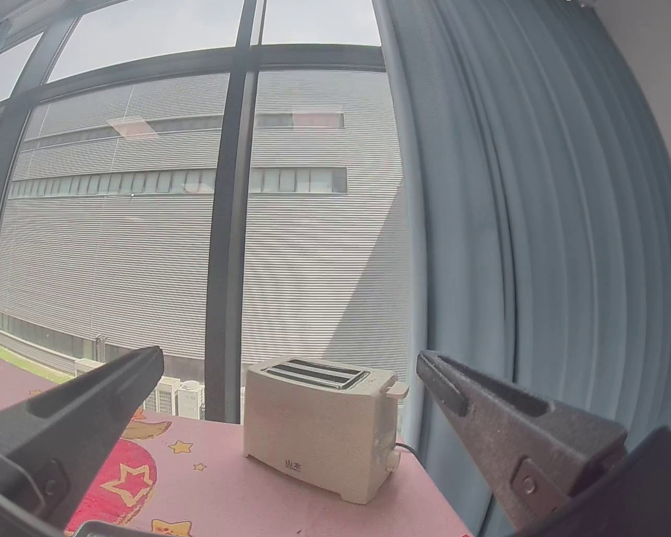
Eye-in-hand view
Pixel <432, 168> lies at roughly 0.722 meters from the camera.
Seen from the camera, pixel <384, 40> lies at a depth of 0.808 meters.
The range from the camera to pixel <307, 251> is 0.889 meters.
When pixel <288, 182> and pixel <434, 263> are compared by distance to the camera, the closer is pixel <434, 263>.
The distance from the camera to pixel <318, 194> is 0.902 meters.
